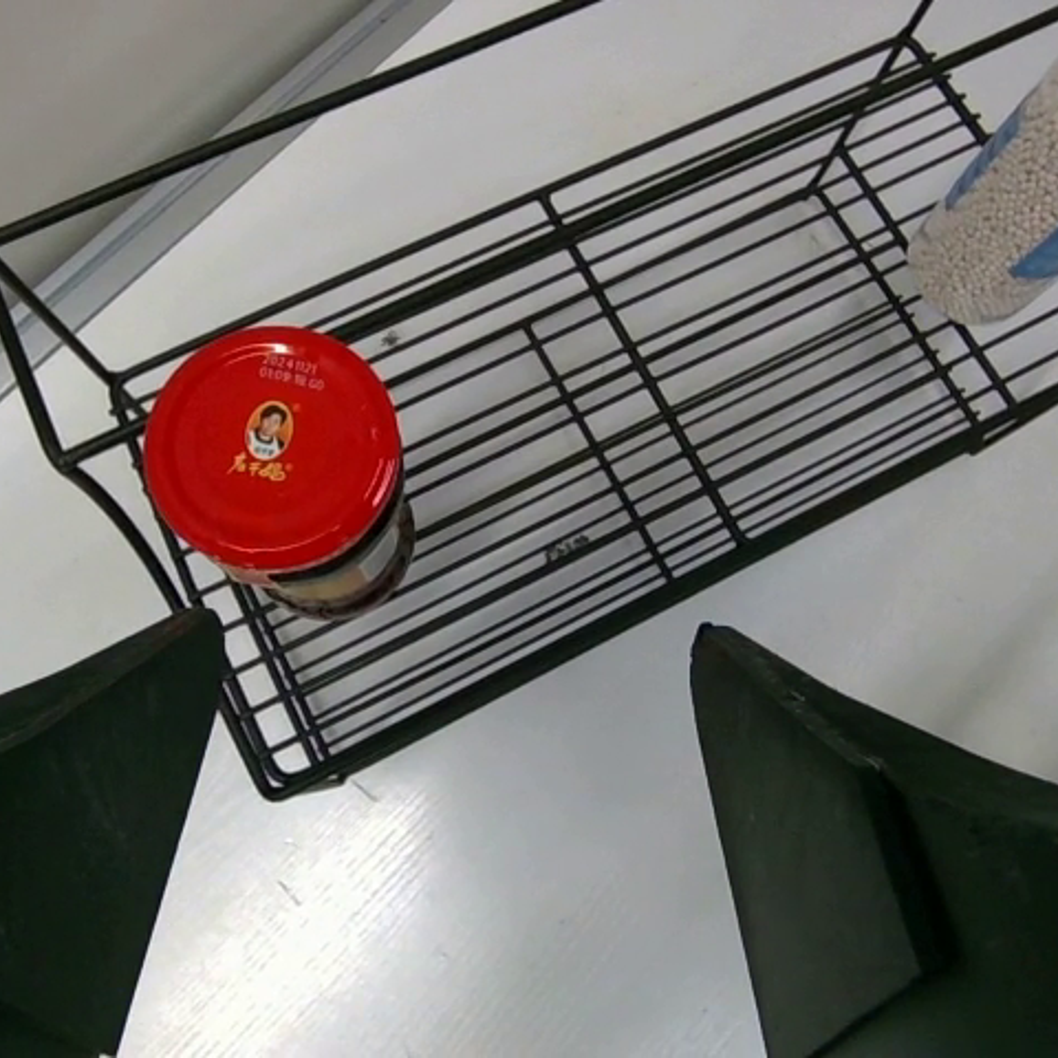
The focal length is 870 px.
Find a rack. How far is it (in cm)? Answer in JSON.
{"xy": [730, 329], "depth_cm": 53.6}
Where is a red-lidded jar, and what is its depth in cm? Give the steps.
Position in the image: (274, 452)
Edges: (153, 496), (401, 457)
Span in the image = √((401 - 153)² + (496 - 457)²) = 251 px
Physical span ≈ 6.3 cm
Depth = focal length · physical span / span in the image = 870 · 6.3 / 251 = 21.8 cm
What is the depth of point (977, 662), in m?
0.49
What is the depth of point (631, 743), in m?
0.48
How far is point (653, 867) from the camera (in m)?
0.46
